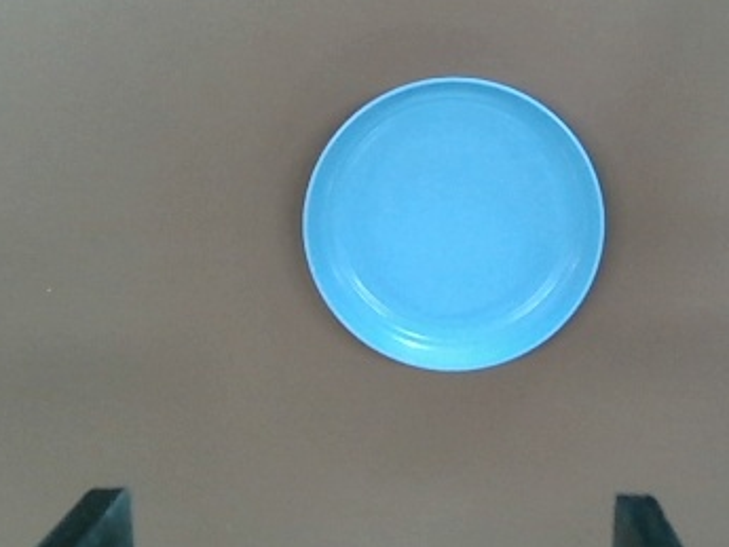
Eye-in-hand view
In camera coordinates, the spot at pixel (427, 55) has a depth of 53 centimetres.
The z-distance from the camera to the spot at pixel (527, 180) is 54 centimetres.
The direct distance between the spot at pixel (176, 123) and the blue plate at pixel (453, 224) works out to 20 centimetres.
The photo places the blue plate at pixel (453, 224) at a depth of 55 centimetres.
